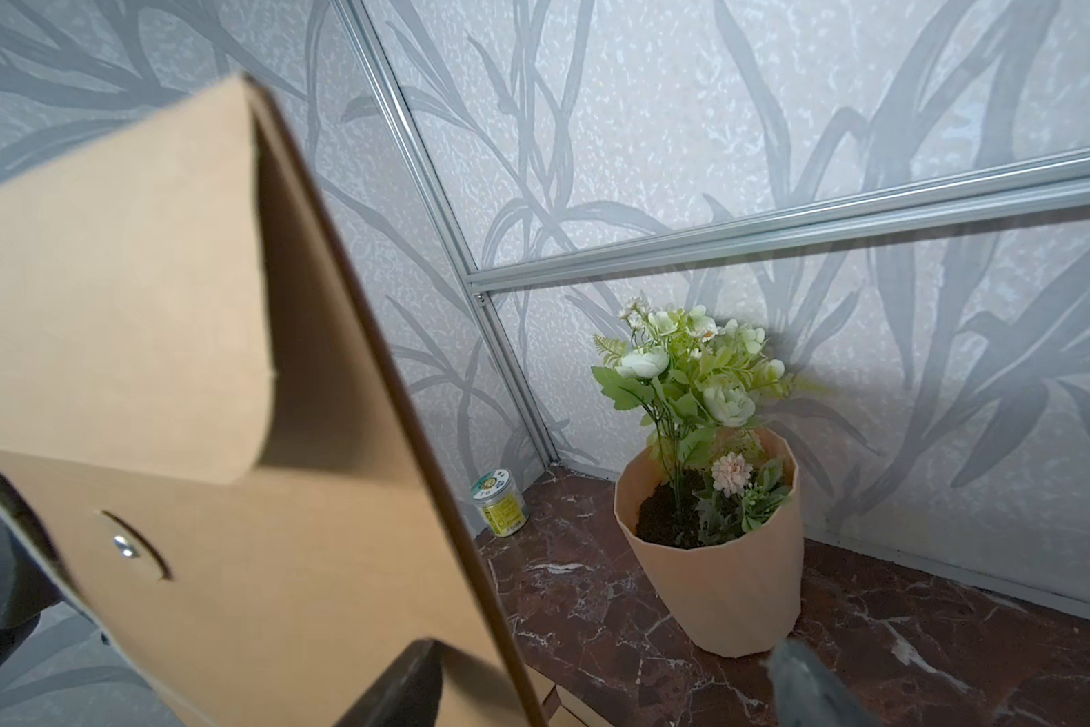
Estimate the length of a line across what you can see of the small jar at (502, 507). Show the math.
Real size ≈ 11.4 cm
Edge pixels: (484, 474), (516, 532)
Size in pixels = sqrt((516 - 484)^2 + (532 - 474)^2) = 66 px
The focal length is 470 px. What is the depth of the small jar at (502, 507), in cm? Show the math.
Depth = focal length * real size / size in pixels = 470 * 11.4 / 66 = 81.2 cm
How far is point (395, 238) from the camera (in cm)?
80.2
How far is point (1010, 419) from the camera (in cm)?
43.7
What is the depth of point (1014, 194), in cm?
33.3
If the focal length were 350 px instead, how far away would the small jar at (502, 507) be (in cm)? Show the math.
Depth = focal length * real size / size in pixels = 350 * 11.4 / 66 = 60.5 cm
